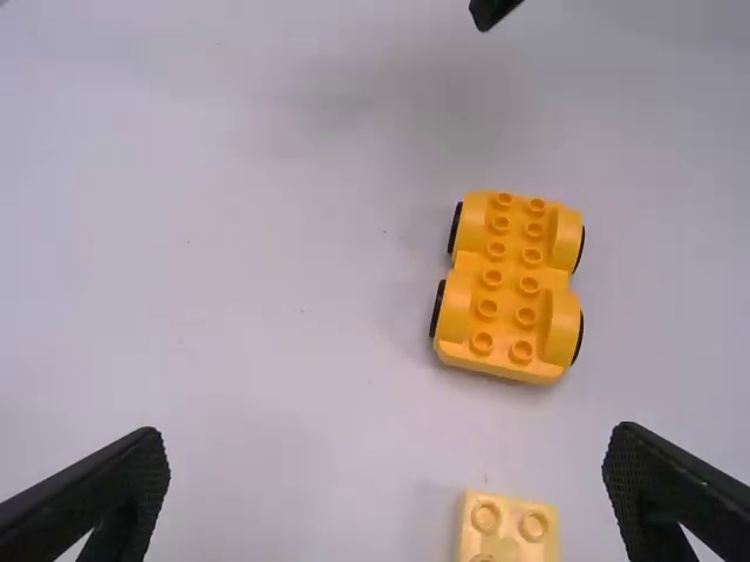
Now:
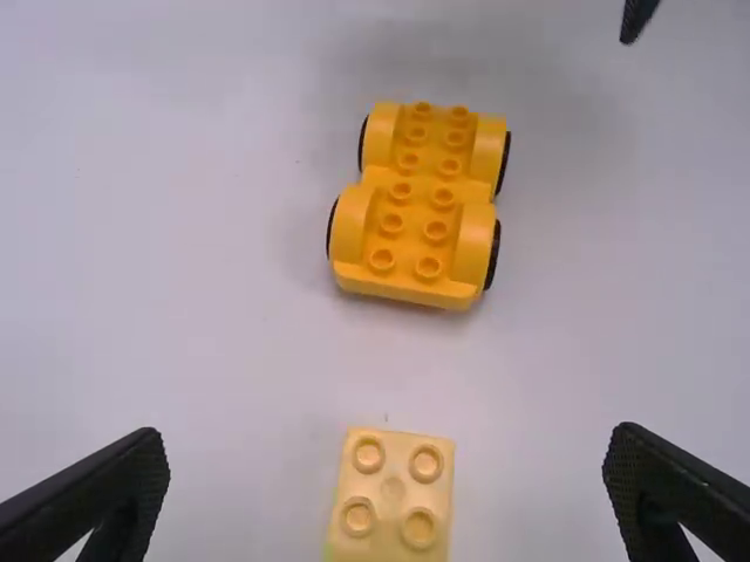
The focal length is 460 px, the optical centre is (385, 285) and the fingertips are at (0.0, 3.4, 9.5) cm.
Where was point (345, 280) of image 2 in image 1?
[448, 357]
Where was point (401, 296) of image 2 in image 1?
[495, 373]
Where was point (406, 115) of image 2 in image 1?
[491, 205]
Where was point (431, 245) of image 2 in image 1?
[523, 329]
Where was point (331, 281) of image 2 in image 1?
[427, 352]
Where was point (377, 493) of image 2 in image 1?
[495, 550]
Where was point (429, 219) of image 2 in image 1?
[519, 305]
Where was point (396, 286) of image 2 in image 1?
[494, 365]
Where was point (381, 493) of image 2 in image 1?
[498, 550]
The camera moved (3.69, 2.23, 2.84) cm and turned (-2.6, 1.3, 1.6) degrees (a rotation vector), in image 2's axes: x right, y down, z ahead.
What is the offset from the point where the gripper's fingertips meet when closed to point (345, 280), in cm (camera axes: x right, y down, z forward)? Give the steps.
Match in image 1: (448, 357)
Lens distortion: small
With the camera's turn undone = (448, 357) rotated by (2.6, -1.3, -1.6) degrees = (439, 334)
Disparity in x = 439 - 345 = 94 px
Pixels from centre = 439 - 385 = 54 px
Depth = (focal length * move right - pixels from centre * move ahead) / disparity = (460 * 3.69 - 54 * 2.84) / 94 = (1697.4 - 153.36) / 94 = 1544.04 / 94 = 16.4 cm
Right of the camera = (x - centre x) * depth / focal length = (345 - 385) * 16.4 / 460 = -1.4 cm
Down from the camera = (y - centre y) * depth / focal length = (280 - 285) * 16.4 / 460 = -0.2 cm
From the fingertips = (right, down, depth) - fingertips = (-1.4, -0.2, 16.4) - (0.0, 3.4, 9.5) = (-1.4, -3.6, 6.9) cm
Would the fingertips close on that exact spot? no
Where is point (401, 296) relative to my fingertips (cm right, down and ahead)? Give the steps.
Match in image 1: (495, 373)
Lens distortion: small
With the camera's turn undone = (495, 373) rotated by (2.6, -1.3, -1.6) degrees = (485, 348)
Disparity in x = 485 - 401 = 84 px
Pixels from centre = 485 - 385 = 100 px
Depth = (focal length * move right - pixels from centre * move ahead) / disparity = (460 * 3.69 - 100 * 2.84) / 84 = (1697.4 - 284) / 84 = 1413.4 / 84 = 16.8 cm
Right of the camera = (x - centre x) * depth / focal length = (401 - 385) * 16.8 / 460 = 0.6 cm
Down from the camera = (y - centre y) * depth / focal length = (296 - 285) * 16.8 / 460 = 0.4 cm
From the fingertips = (right, down, depth) - fingertips = (0.6, 0.4, 16.8) - (0.0, 3.4, 9.5) = (0.6, -3.0, 7.3) cm
Would the fingertips close on that exact spot? no
